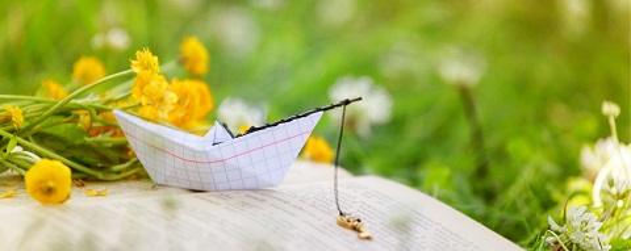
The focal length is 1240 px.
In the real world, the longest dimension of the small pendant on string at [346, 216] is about 0.061 m.
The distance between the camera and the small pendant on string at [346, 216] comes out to 0.558 m.
